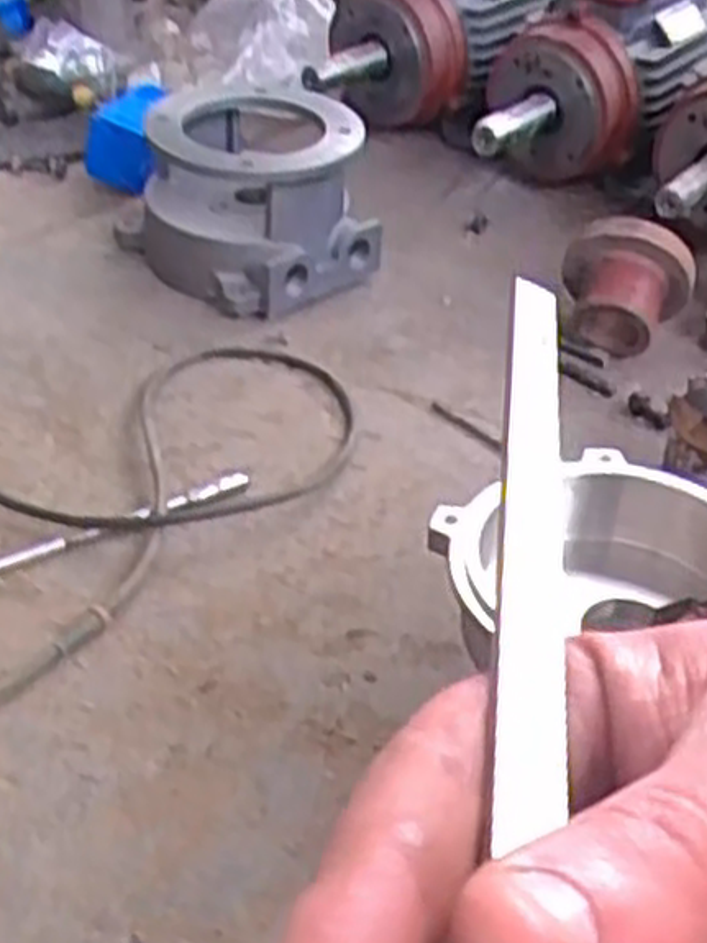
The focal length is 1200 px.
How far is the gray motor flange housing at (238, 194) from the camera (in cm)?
113.5
